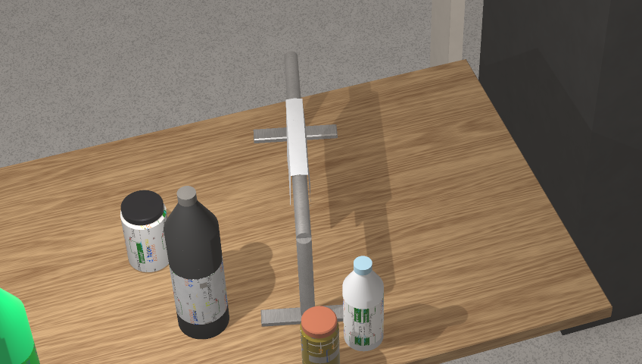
The bottle near (196, 267) has a depth from the camera of 232 cm.
The jar near (319, 336) has a depth from the camera of 230 cm.
The surface at (197, 319) has a depth from the camera of 242 cm.
The surface at (367, 276) has a depth from the camera of 232 cm.
